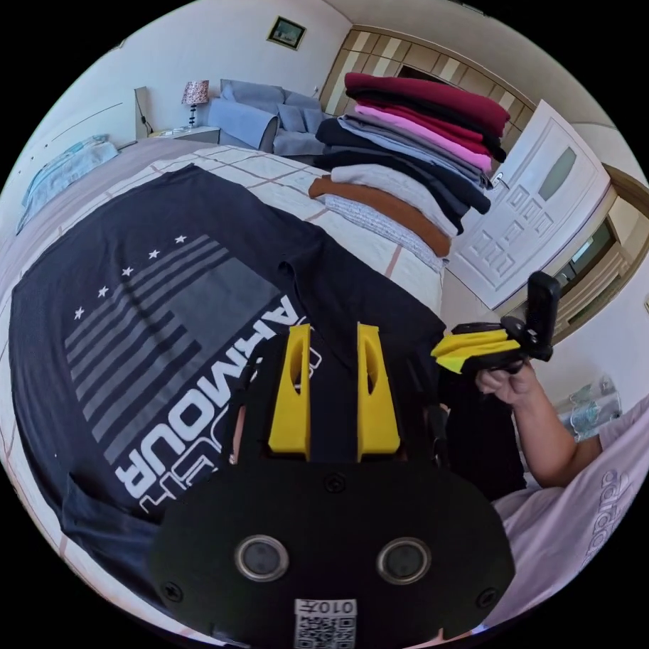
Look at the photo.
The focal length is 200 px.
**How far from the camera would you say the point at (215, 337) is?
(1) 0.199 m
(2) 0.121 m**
(1)

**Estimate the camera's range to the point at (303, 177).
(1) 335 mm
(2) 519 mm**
(2)

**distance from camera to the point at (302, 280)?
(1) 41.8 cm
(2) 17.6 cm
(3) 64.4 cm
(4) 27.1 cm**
(4)

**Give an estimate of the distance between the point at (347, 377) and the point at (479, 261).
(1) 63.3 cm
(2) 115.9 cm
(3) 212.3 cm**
(3)

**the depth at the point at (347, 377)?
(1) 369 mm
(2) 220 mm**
(2)

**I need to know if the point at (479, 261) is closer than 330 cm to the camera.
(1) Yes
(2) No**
(1)

